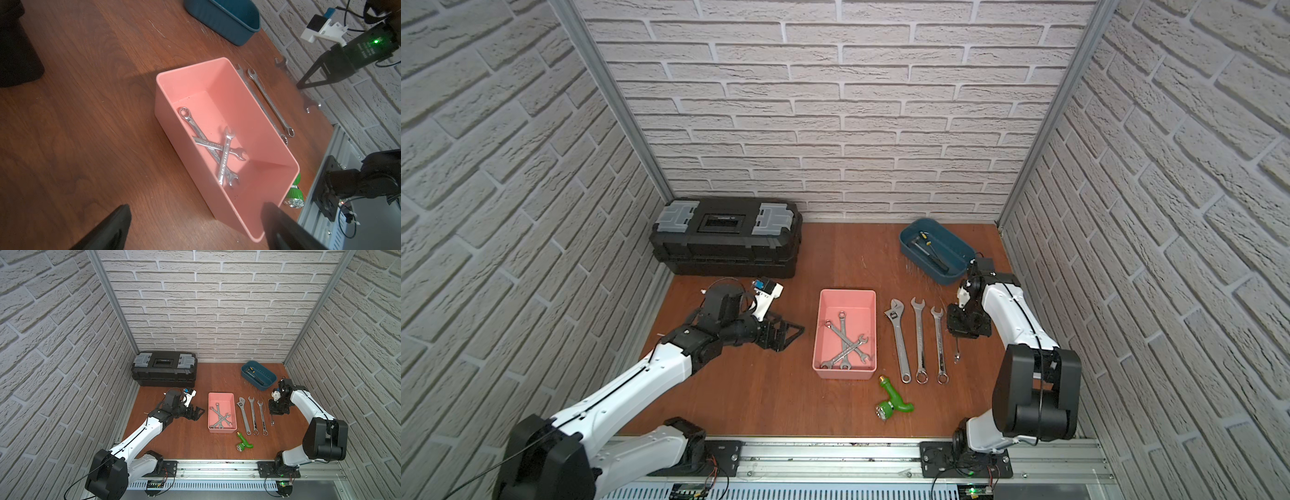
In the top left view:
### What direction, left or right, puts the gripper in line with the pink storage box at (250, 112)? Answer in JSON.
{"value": "right"}

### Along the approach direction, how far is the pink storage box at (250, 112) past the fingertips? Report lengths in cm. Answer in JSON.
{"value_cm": 19.2}

